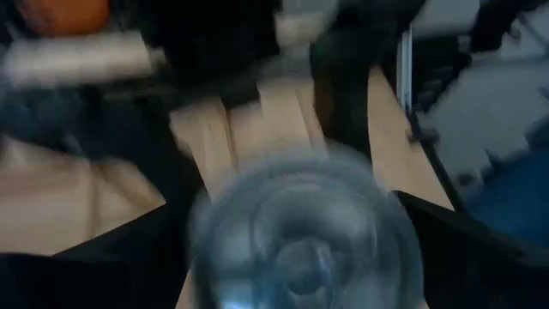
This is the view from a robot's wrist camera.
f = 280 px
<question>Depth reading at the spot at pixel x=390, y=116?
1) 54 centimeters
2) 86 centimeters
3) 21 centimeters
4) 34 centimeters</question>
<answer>1) 54 centimeters</answer>
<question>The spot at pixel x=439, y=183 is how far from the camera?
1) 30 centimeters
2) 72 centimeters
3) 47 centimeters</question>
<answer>3) 47 centimeters</answer>
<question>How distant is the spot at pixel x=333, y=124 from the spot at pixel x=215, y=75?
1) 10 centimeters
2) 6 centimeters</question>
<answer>2) 6 centimeters</answer>
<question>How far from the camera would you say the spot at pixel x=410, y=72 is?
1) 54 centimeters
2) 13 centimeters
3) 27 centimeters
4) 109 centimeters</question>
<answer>1) 54 centimeters</answer>
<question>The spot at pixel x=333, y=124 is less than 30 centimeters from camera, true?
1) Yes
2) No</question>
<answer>1) Yes</answer>
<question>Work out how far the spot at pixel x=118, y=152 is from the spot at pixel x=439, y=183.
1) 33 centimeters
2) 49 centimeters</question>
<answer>2) 49 centimeters</answer>
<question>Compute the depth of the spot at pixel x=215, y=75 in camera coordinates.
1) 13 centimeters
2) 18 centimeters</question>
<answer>1) 13 centimeters</answer>
